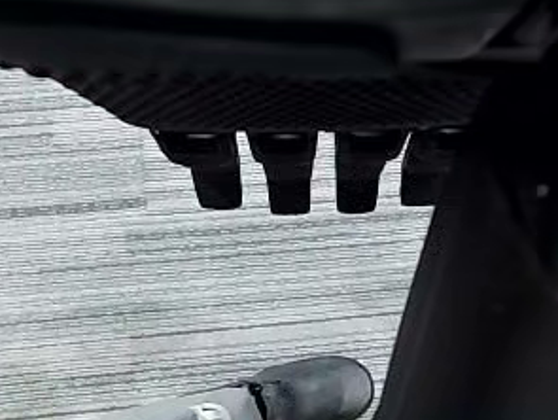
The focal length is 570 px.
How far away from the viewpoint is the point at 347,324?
20.74 inches

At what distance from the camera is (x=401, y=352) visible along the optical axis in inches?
2.73

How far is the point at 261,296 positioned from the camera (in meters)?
0.541

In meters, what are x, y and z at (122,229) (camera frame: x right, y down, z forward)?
(-0.150, 0.020, 0.571)

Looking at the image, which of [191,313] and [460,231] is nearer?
[460,231]

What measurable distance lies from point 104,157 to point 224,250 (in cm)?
15.2

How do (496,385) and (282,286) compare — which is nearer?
(496,385)

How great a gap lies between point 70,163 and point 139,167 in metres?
0.067

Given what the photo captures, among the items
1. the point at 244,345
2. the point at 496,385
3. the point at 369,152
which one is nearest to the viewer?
the point at 496,385

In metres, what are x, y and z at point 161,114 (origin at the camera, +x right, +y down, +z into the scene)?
(-0.017, -0.014, 0.091)

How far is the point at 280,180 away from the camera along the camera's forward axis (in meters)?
0.154

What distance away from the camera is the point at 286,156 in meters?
0.136

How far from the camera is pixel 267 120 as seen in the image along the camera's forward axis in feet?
0.301

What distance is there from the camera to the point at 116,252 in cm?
56.4

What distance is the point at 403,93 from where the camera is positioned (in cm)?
7.3

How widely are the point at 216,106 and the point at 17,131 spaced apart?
1.896 feet

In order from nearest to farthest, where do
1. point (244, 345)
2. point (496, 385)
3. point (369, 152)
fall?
point (496, 385), point (369, 152), point (244, 345)

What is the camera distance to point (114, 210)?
22.70 inches

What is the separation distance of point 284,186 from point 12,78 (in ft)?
1.798

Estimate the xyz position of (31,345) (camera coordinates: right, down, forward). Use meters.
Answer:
(-0.229, 0.127, 0.544)

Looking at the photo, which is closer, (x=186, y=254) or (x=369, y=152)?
(x=369, y=152)

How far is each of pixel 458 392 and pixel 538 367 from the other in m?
0.011
